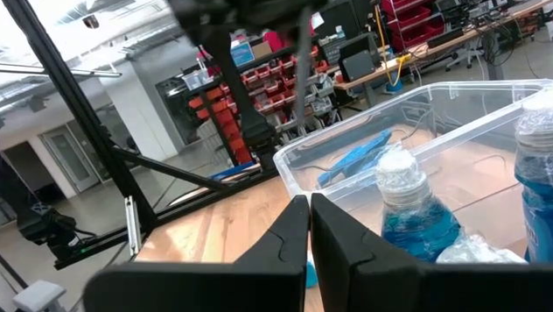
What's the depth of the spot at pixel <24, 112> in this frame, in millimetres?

4257

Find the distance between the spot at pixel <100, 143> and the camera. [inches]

27.4

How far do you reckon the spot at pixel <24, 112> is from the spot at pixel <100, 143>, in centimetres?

494.5

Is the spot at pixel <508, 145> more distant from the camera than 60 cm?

No

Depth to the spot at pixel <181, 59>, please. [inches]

186.6

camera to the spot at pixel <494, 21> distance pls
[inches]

92.9

